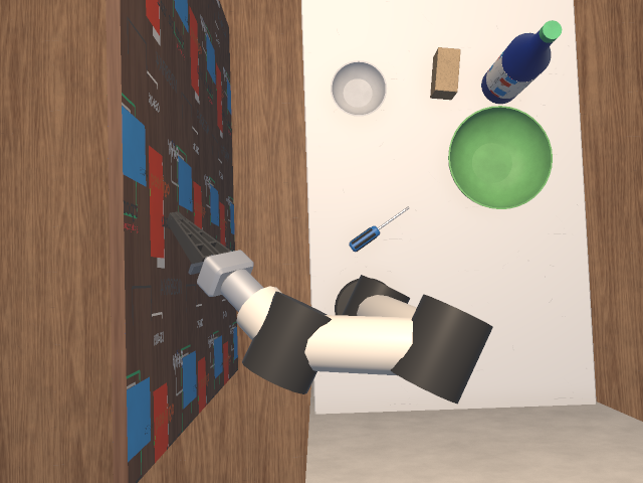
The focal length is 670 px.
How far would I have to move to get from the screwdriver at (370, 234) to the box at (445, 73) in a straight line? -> 1 ft
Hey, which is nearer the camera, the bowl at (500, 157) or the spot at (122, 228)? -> The spot at (122, 228)
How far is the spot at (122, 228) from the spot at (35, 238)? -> 5 ft
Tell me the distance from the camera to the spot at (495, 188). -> 4 ft
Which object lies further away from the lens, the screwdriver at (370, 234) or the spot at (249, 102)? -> The spot at (249, 102)
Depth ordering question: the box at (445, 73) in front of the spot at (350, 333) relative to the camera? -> No
